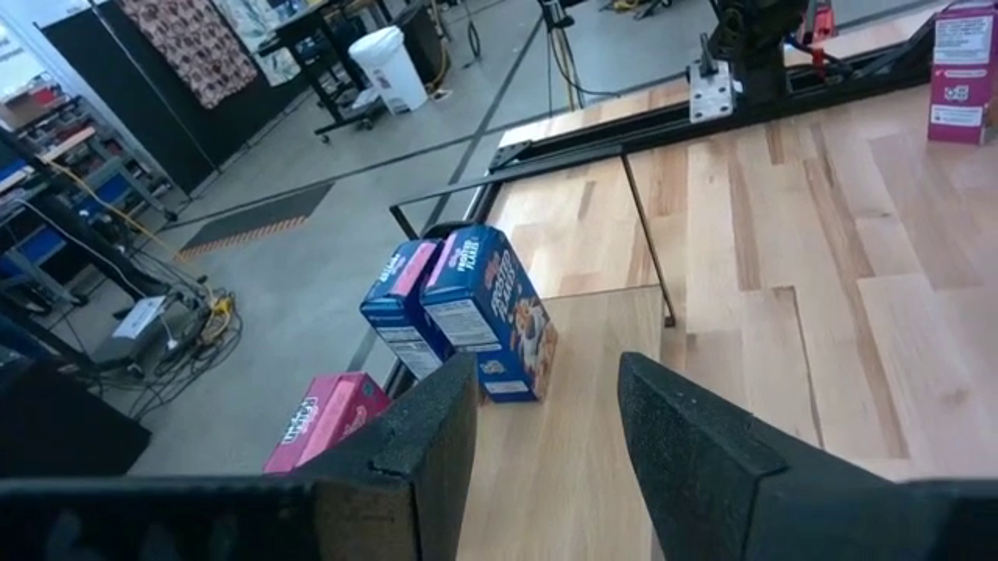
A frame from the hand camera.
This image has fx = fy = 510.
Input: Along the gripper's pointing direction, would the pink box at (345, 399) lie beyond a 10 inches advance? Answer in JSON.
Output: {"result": false}
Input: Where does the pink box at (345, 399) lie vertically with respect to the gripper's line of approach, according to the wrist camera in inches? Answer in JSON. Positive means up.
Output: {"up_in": -4.1}
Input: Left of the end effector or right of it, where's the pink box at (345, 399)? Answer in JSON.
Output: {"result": "left"}
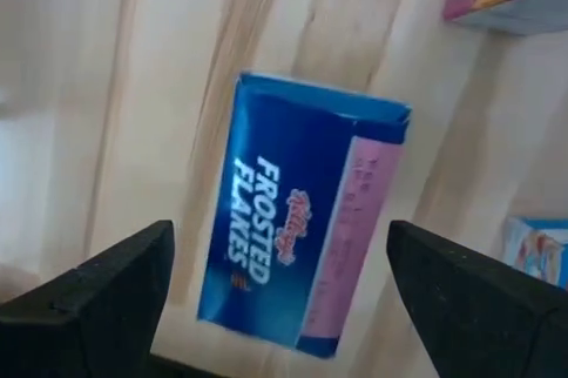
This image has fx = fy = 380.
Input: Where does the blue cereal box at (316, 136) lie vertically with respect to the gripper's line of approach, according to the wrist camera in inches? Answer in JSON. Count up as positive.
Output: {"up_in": 1.3}
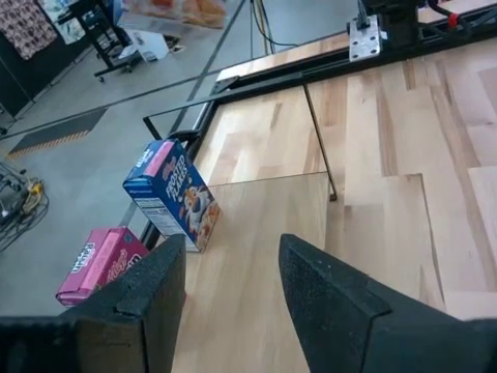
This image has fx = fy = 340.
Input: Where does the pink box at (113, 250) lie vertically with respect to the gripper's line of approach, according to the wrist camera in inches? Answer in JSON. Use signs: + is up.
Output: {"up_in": -3.6}
